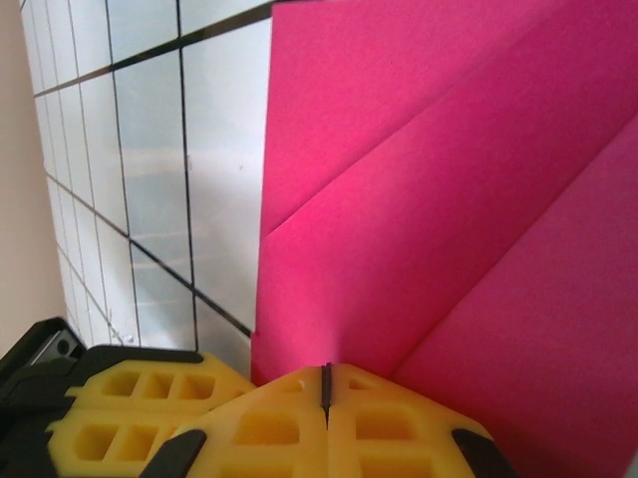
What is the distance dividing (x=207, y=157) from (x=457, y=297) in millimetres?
106

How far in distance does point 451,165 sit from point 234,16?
0.086 metres

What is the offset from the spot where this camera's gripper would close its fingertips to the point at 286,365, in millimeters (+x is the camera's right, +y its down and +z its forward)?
(-12, 2, 24)

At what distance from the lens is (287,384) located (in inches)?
3.14

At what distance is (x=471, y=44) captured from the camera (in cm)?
6.2

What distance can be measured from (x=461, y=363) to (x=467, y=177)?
0.034m

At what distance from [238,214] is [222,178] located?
1.5 centimetres

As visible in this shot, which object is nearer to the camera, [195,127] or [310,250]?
[310,250]

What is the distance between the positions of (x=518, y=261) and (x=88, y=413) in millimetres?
118

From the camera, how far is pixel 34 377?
12.2 cm

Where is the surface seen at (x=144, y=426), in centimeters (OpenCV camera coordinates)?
(-4.8, 5.1, 10.8)

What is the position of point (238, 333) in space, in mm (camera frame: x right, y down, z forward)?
(-30, 33, 146)

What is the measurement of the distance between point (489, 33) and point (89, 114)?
0.989ft

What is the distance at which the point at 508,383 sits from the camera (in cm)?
6.6

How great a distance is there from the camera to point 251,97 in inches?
4.52

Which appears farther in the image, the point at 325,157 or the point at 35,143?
the point at 35,143

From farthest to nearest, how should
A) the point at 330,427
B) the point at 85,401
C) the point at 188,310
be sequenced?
the point at 188,310 → the point at 85,401 → the point at 330,427

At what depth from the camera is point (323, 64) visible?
0.291 ft

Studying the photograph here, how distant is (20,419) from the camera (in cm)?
11.3

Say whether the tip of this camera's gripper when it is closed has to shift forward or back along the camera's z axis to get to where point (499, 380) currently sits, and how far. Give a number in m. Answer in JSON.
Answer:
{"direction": "back", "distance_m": 0.026}

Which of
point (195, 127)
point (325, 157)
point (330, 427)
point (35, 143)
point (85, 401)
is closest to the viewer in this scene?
point (330, 427)

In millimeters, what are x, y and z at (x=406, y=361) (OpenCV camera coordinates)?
(18, 25, 82)

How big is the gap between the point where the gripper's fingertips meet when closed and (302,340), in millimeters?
19

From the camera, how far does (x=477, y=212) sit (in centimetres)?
6.5

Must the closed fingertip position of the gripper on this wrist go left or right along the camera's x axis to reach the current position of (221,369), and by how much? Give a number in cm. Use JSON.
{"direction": "left", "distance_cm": 3.4}

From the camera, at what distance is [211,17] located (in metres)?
0.126
